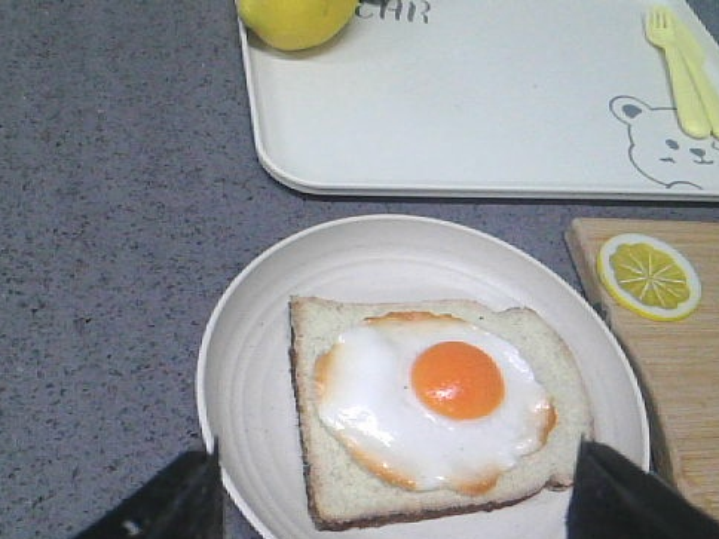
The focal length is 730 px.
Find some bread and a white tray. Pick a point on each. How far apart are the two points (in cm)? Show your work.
Bread: pixel (348, 496), depth ≈ 28.7 cm
White tray: pixel (522, 97), depth ≈ 50.5 cm
Offset in the image plane ≈ 24.9 cm
Depth offset = 50.5 - 28.7 = 21.8 cm
Total distance = sqrt(offset in the image plane^2 + depth offset^2) = sqrt(24.9^2 + 21.8^2) = 33.1 cm
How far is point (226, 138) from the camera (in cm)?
41.6
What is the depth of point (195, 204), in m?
0.382
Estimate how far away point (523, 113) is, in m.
0.495
